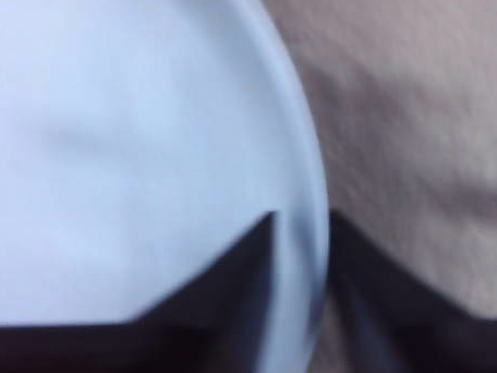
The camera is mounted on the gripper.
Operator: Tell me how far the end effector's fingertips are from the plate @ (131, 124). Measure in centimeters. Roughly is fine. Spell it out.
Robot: Seven centimetres
